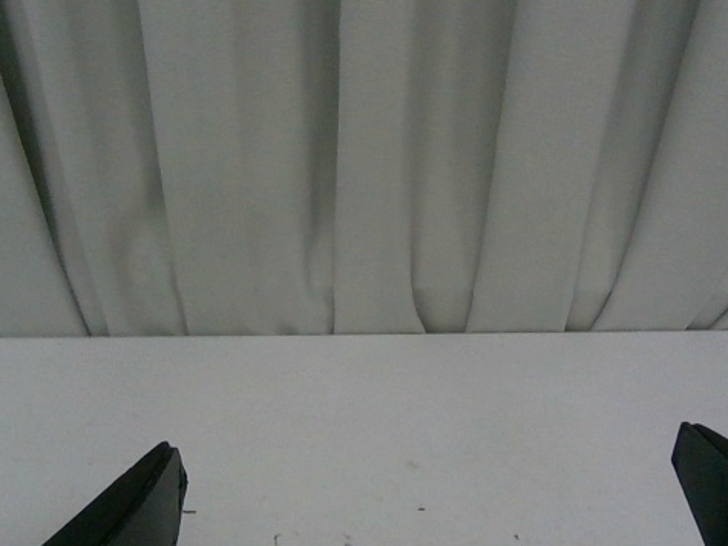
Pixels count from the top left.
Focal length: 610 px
depth reading for the spot at 282,358:
22.4 inches
depth at the spot at 524,111:
18.0 inches
camera range to the spot at 5,381:
21.0 inches
the spot at 109,131 camera depth:
18.7 inches
the spot at 85,218 depth value:
19.9 inches
the spot at 423,402 z-depth:
20.2 inches
viewer distance to the spot at 629,154:
19.7 inches
